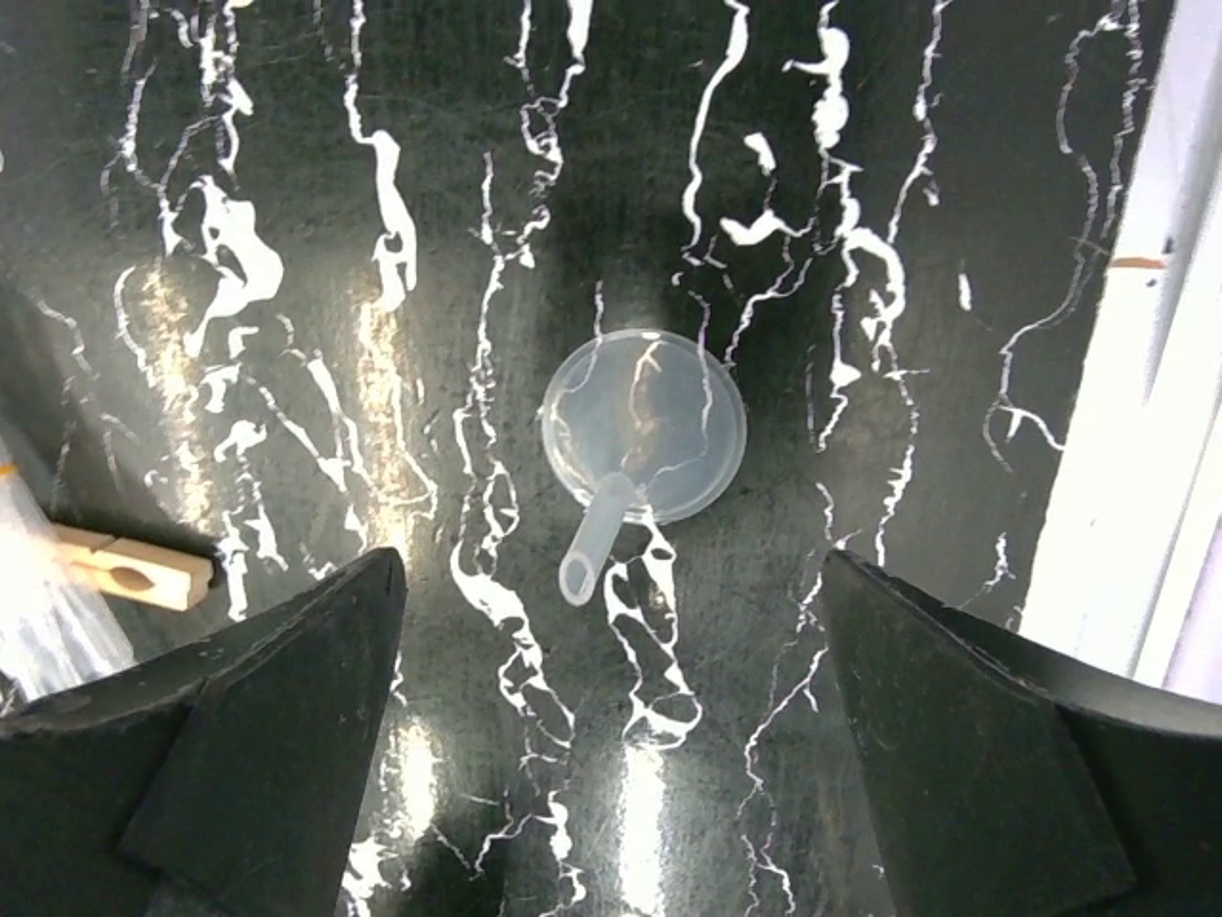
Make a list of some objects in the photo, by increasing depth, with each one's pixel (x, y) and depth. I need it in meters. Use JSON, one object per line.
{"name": "clear plastic bag", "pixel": [58, 633], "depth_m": 0.256}
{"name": "wooden clothespin", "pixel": [170, 579], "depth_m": 0.268}

